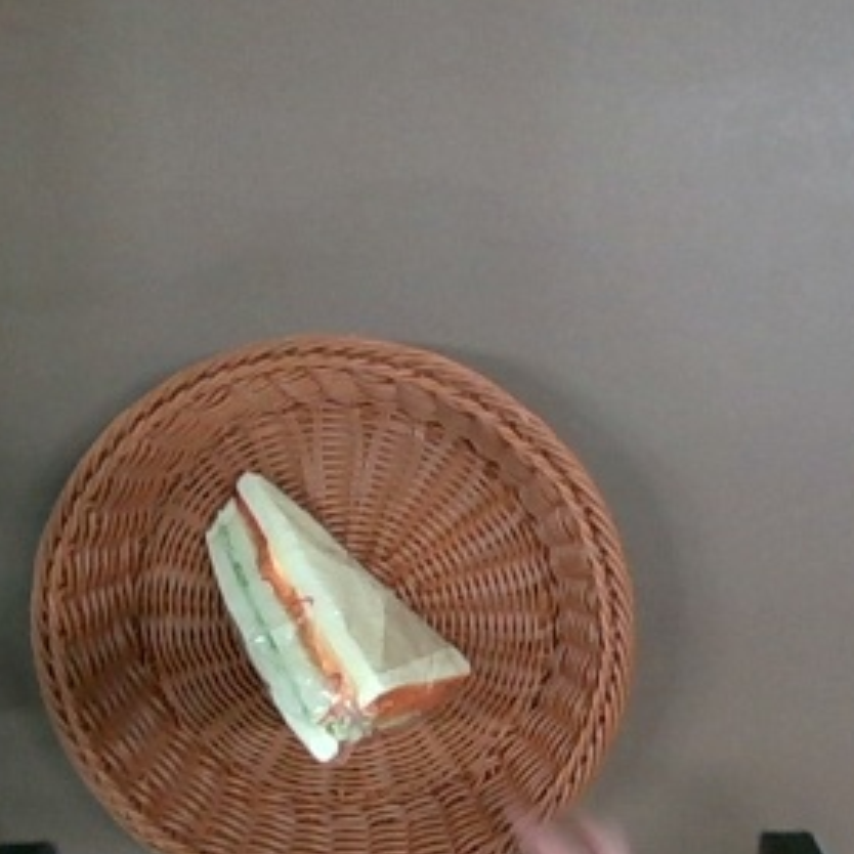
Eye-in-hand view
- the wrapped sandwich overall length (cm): 13.6
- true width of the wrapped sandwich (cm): 6.6
